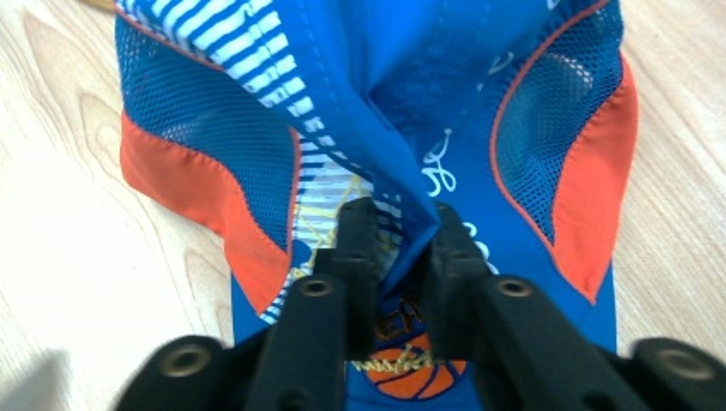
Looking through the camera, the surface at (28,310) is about one hundred sixty-eight millimetres away.
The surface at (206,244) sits one hundred sixty-eight millimetres from the camera.
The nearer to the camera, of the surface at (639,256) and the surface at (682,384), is the surface at (682,384).
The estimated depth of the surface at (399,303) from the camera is ninety-seven millimetres.
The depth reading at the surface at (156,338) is one hundred sixty-three millimetres.
